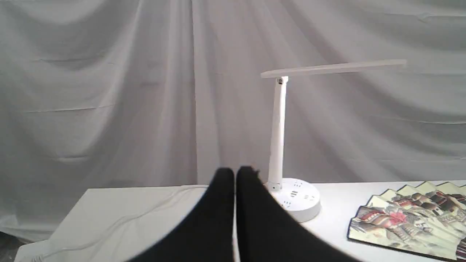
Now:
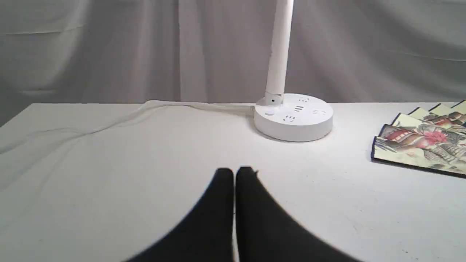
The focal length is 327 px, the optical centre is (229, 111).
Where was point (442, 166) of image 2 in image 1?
[398, 245]
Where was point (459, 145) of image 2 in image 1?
[415, 224]
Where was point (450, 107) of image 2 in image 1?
[415, 187]
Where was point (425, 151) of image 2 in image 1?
[387, 231]
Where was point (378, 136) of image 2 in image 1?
[354, 217]
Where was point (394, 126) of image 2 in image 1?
[367, 206]
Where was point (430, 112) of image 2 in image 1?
[397, 193]
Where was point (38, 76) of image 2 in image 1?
[73, 145]
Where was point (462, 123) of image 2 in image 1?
[421, 203]
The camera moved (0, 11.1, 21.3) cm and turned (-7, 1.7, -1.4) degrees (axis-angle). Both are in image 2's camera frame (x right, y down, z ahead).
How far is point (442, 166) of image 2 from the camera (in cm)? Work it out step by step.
Same point in image 1: (398, 245)
Lens distortion: small
With the camera's turn undone = (398, 245) rotated by (7, -1.7, 1.4) degrees = (377, 203)
Shift in x = 377 - 442 = -65 px
Pixels from centre = 377 - 229 = 148 px
Depth = (focal length * move right - pixels from centre * move ahead) / shift = (327 * 0 - 148 * 21.3) / (-65) = (0 - 3152.4) / (-65) = -3152.4 / (-65) = 48.5 cm
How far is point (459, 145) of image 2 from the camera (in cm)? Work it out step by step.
Same point in image 1: (415, 224)
Lens distortion: small
With the camera's turn undone = (415, 224) rotated by (7, -1.7, 1.4) degrees = (394, 184)
Shift in x = 394 - 459 = -65 px
Pixels from centre = 394 - 229 = 165 px
Depth = (focal length * move right - pixels from centre * move ahead) / shift = (327 * 0 - 165 * 21.3) / (-65) = (0 - 3514.5) / (-65) = -3514.5 / (-65) = 54.1 cm
